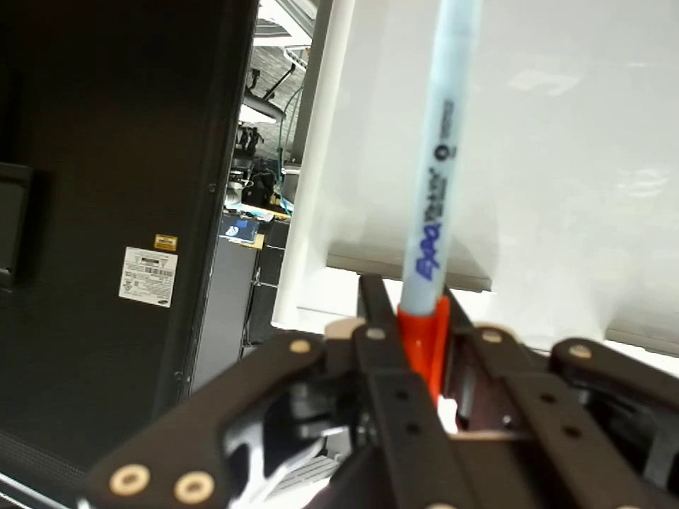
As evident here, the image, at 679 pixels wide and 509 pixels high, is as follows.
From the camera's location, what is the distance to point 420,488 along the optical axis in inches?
2.84

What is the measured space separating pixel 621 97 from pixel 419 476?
1163 millimetres

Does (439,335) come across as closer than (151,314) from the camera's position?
Yes

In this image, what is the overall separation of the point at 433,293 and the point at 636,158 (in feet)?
3.552

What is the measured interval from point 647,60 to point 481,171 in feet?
1.370

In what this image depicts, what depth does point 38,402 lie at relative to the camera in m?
0.722

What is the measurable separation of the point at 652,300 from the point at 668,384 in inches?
42.15

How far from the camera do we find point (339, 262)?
971 mm

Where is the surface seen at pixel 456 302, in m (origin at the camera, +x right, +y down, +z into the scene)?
(0.033, 0.014, 0.149)

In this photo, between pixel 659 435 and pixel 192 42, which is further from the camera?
pixel 192 42

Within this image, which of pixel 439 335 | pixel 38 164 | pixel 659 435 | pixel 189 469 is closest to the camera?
pixel 189 469

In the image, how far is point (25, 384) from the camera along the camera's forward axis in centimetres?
73.3

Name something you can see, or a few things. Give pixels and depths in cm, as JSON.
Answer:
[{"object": "marker", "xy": [436, 177], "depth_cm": 13.1}, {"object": "tall pale cabinet", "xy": [552, 141], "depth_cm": 101.7}]

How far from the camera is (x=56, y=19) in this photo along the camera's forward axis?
76.3 centimetres

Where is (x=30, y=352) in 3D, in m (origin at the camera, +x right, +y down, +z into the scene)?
(-0.451, 0.143, 0.734)

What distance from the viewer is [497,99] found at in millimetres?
1005

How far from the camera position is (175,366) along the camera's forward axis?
0.646 meters

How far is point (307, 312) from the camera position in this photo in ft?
3.138
